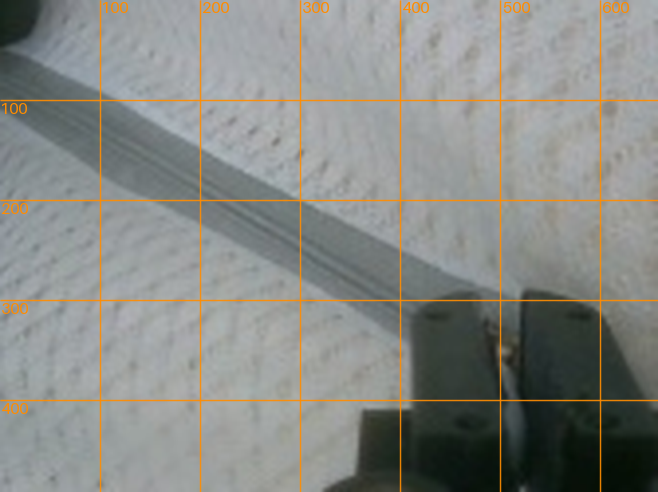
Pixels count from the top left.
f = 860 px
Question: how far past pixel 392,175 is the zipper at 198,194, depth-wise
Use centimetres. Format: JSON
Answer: {"result_cm": 2.8}

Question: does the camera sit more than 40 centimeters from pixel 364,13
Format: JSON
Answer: {"result": false}

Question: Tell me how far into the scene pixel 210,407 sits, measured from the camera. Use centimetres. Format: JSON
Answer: {"result_cm": 15.8}

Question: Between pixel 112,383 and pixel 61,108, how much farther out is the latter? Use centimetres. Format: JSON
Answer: {"result_cm": 3.8}

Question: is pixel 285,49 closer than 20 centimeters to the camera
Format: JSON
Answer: {"result": true}

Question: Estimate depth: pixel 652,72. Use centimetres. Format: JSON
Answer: {"result_cm": 12.8}

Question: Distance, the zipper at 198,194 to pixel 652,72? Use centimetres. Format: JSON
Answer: {"result_cm": 9.3}

